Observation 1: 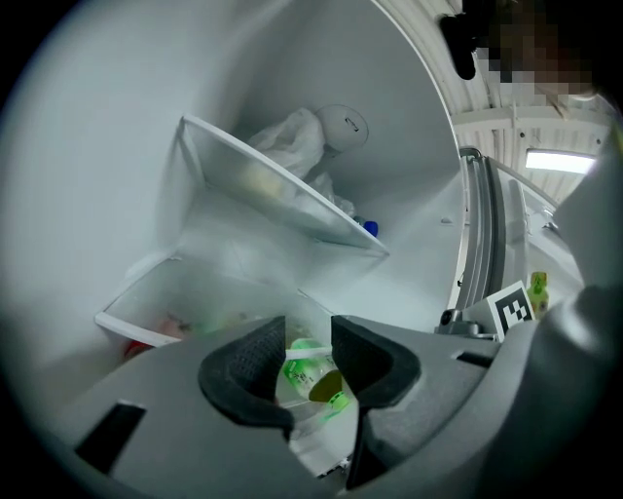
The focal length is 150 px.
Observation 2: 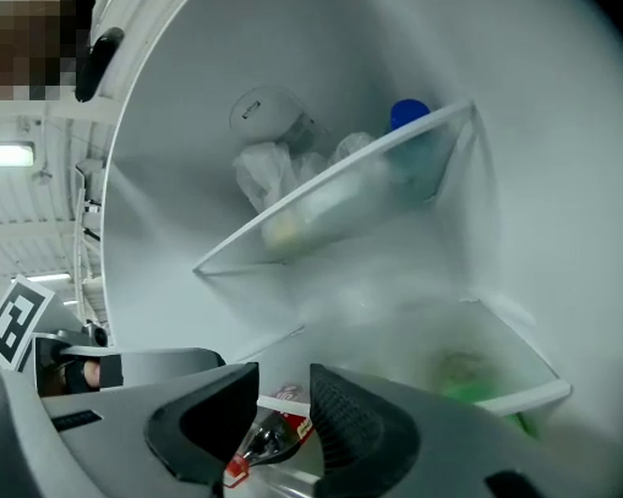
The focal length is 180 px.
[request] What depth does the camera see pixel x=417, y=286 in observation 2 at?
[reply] 361 millimetres
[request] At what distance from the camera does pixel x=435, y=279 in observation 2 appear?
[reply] 346 millimetres
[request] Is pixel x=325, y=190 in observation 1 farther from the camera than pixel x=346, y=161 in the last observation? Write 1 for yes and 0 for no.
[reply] 1
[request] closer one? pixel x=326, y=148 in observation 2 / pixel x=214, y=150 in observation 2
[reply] Pixel x=214, y=150 in observation 2
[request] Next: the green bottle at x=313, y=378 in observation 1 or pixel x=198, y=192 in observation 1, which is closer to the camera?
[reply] The green bottle at x=313, y=378 in observation 1
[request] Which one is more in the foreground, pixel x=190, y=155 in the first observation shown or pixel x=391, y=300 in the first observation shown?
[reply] Pixel x=190, y=155 in the first observation shown
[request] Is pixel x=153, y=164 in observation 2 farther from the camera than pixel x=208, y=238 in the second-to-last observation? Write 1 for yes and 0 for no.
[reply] 0
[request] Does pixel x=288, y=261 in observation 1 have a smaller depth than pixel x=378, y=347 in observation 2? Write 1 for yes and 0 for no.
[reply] 0
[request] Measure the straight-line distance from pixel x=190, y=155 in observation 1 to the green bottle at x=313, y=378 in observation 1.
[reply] 423 millimetres
